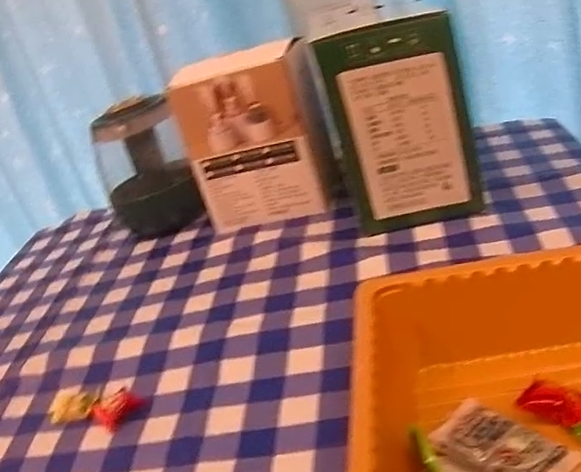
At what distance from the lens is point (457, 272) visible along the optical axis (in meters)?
0.43

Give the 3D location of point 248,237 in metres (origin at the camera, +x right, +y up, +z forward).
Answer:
(-0.047, -0.001, 0.712)

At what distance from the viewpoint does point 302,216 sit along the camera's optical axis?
721 mm

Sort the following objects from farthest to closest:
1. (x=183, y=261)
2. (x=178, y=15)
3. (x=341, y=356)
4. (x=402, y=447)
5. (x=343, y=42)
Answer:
(x=178, y=15) > (x=183, y=261) > (x=343, y=42) > (x=341, y=356) > (x=402, y=447)

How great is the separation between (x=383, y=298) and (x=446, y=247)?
6.58 inches

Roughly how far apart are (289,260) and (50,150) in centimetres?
77.4

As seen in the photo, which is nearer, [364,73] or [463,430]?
[463,430]

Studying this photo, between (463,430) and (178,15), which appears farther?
(178,15)

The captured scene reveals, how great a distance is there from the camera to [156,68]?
1.02 meters

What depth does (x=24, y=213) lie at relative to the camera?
1.28m

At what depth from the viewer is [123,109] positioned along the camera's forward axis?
75.8 centimetres

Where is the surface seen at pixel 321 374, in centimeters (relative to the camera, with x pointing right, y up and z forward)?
(2.4, -10.4, 47.3)

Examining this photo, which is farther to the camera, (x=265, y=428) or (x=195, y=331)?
(x=195, y=331)

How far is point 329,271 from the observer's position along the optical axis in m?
0.59

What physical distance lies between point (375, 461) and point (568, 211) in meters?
0.39

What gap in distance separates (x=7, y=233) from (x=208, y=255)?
0.83 m

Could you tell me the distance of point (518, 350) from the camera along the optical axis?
43.0 centimetres

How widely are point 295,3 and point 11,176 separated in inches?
28.77

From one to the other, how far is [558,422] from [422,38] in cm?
35.2

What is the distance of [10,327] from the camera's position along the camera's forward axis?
0.70m

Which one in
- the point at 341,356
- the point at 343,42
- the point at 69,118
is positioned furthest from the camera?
the point at 69,118

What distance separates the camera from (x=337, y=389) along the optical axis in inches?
17.81

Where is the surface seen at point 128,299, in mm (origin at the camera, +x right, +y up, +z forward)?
(-175, -65, 669)
